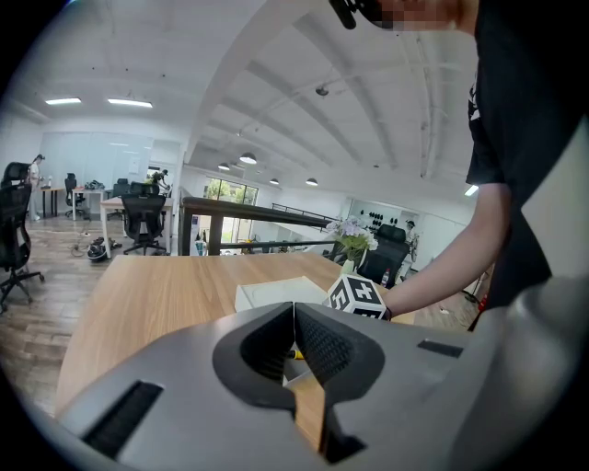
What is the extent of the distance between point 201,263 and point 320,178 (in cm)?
638.1

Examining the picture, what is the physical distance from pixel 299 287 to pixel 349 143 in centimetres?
501.1

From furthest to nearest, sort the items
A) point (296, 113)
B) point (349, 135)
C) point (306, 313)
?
point (349, 135) > point (296, 113) > point (306, 313)

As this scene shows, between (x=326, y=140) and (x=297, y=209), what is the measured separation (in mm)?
3310

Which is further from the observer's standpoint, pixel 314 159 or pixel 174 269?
pixel 314 159

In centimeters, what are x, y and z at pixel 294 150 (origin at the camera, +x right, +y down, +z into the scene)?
(1.1, -338.0, 502.4)

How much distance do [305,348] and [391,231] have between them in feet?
6.207

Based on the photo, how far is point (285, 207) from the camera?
21.904 ft

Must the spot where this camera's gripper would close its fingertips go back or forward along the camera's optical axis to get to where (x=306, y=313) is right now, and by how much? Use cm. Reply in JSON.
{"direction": "back", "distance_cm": 1.8}

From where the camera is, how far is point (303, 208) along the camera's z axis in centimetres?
650.1

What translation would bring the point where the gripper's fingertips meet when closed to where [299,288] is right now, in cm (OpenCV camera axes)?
(1.0, 11.6, 31.6)

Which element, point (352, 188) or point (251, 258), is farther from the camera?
point (352, 188)

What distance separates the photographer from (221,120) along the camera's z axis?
3265mm

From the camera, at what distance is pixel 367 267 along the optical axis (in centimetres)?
162.1

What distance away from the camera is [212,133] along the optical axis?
3.855 metres

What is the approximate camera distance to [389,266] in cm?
145.3

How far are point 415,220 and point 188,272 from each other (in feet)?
19.514

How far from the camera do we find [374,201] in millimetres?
4846

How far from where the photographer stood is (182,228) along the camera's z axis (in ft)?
1.827

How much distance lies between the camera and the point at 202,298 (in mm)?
353

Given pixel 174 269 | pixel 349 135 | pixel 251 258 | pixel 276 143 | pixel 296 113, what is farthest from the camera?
pixel 276 143

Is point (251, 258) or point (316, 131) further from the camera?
point (316, 131)

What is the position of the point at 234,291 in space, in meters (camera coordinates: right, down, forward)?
(-0.202, 0.190, 0.434)

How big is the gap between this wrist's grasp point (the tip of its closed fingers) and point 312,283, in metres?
0.372

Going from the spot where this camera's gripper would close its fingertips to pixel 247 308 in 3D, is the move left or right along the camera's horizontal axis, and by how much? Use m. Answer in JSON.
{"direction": "left", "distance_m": 0.117}

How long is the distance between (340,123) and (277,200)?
454.2cm

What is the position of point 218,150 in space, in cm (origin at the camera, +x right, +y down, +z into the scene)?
(-315.4, -357.6, 489.9)
